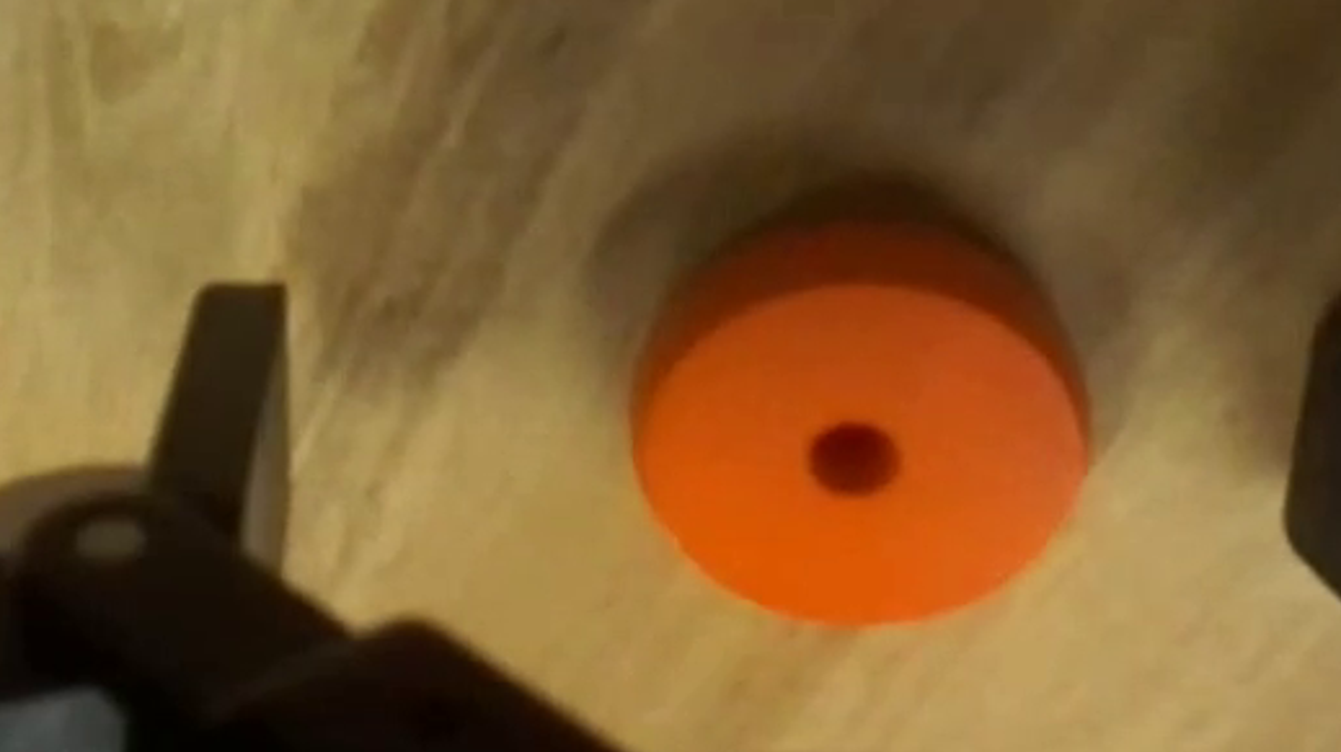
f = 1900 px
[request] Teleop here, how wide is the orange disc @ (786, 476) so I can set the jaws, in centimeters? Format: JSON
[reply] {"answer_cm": 3.6}
